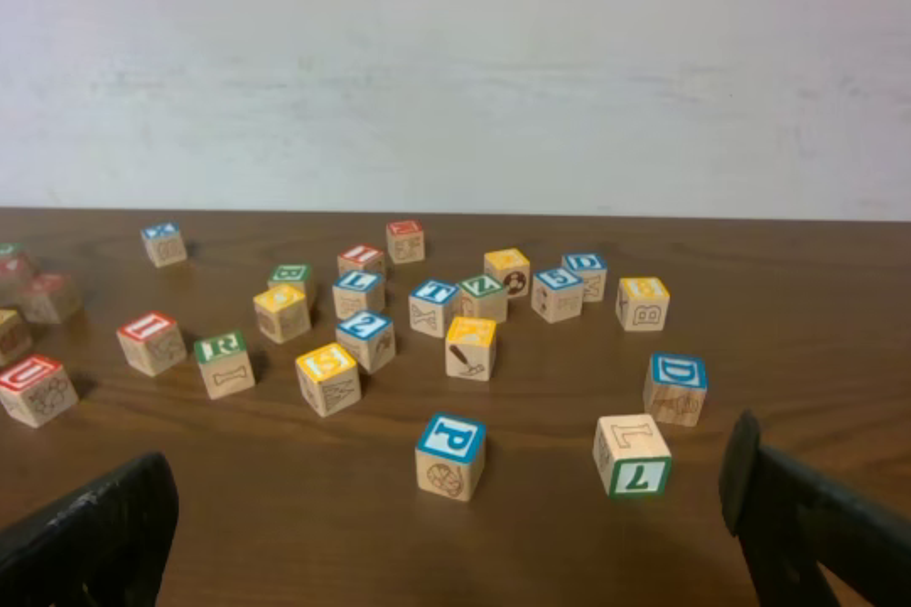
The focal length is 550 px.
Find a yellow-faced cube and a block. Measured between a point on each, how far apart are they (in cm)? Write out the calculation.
Yellow-faced cube: at (326, 365), depth ~ 34.6 cm
Block: at (451, 449), depth ~ 28.5 cm
Difference across the image ~ 8.6 cm
Depth difference = 34.6 - 28.5 = 6.1 cm
Straight-line distance = sqrt(difference across the image**2 + depth difference**2) = sqrt(8.6**2 + 6.1**2) = 10.5 cm
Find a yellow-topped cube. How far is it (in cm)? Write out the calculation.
Location: (473, 331)
Edge pixels: (469, 378), (472, 317)
Apparent span = sqrt((472 - 469)**2 + (378 - 317)**2) = 61 px
Real span ~ 4.1 cm
Distance = focal length * real span / apparent span = 550 * 4.1 / 61 = 37.0 cm
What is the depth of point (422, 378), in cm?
38.0
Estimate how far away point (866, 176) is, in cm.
56.0
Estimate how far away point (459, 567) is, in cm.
26.2
